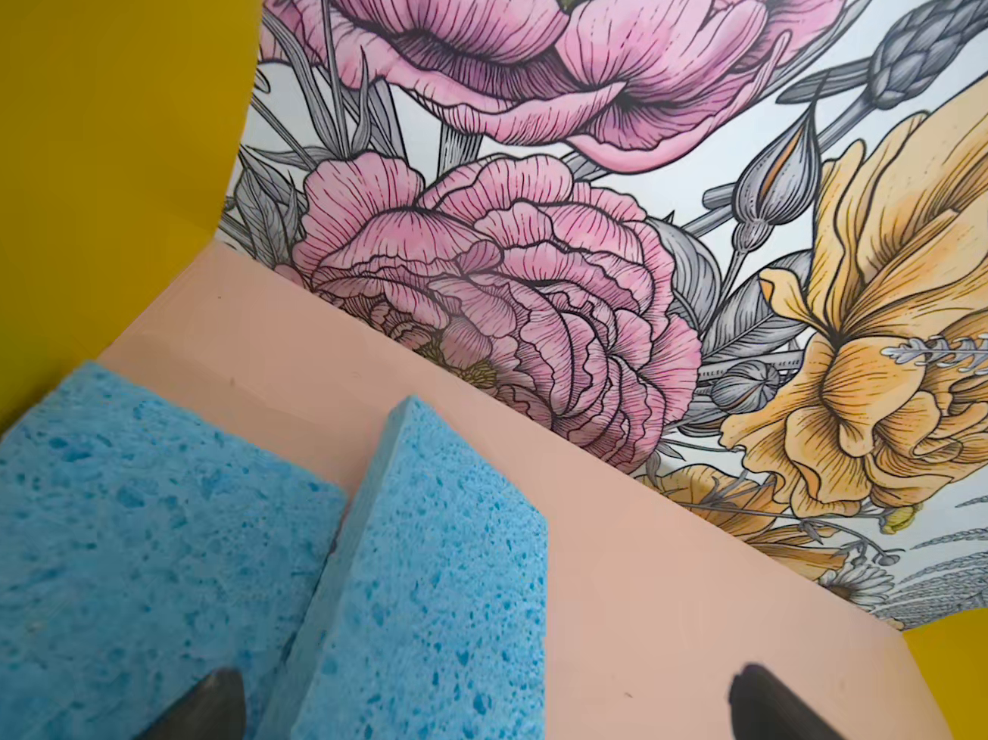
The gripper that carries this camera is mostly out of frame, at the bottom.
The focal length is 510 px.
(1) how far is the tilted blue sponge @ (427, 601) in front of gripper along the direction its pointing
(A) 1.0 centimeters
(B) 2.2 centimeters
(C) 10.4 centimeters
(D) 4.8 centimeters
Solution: (D)
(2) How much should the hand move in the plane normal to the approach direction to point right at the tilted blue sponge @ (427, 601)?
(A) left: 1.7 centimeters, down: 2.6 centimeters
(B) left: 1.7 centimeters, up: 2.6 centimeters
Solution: (A)
